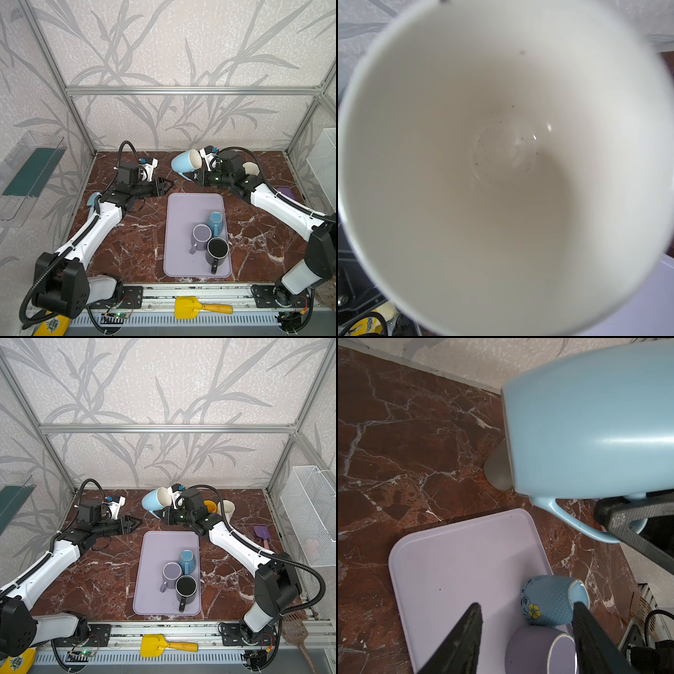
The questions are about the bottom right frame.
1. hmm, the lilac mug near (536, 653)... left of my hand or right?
right
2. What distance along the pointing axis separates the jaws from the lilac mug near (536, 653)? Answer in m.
0.086
